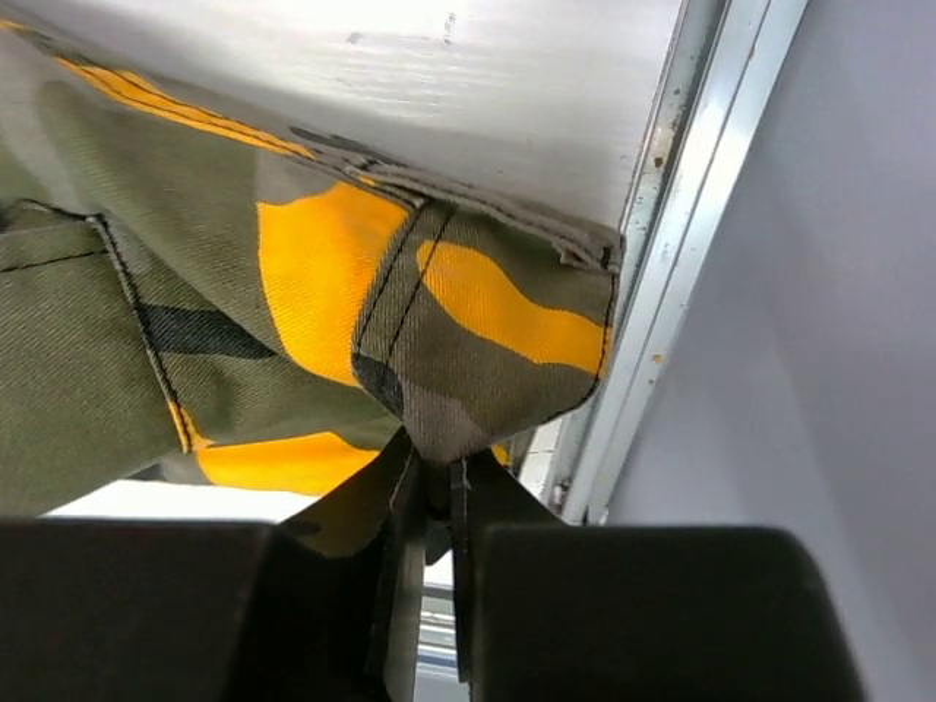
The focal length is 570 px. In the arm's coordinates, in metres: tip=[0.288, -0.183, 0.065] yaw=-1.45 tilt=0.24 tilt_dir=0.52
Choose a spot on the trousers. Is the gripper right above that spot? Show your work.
Trousers: at (483, 337)
Where the gripper would land: (464, 315)
Error right in the image ~ 0.009 m
Error up in the image ~ 0.028 m (measured in the arm's xy plane; from this camera angle, the point appears below the landing spot)
Image right, in the arm's axes = (cos(yaw), sin(yaw)) = (cos(-1.45), sin(-1.45)) = (0.121, -0.993)
Image up, in the arm's axes = (-sin(yaw), cos(yaw)) = (0.993, 0.121)
Move = error right * image right + error up * image up = 0.009 * (0.121, -0.993) + 0.028 * (0.993, 0.121) = (0.029, -0.006) m
Target = tip + move = (0.288, -0.183) + (0.029, -0.006) = (0.317, -0.189) m
Distance to move = sqrt(0.029**2 + (-0.006)**2) = 0.030 m
Lined up (within 0.02 m)? 0.030 >= 0.02, so no
